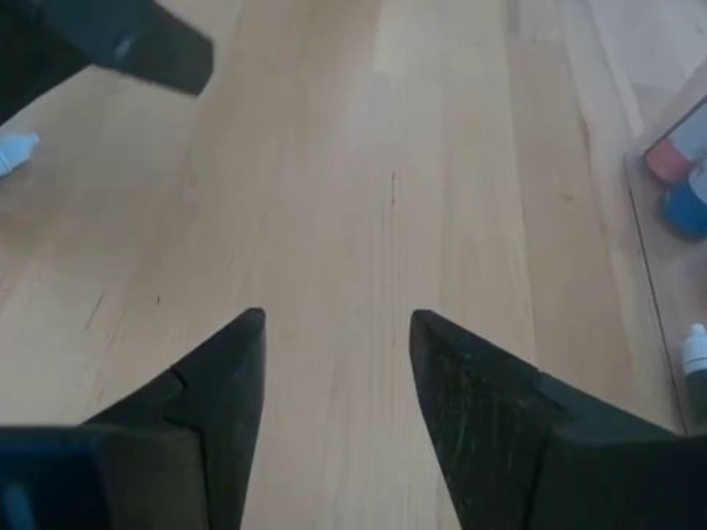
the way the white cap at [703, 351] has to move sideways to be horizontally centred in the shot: left.
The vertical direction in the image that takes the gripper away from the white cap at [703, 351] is up.
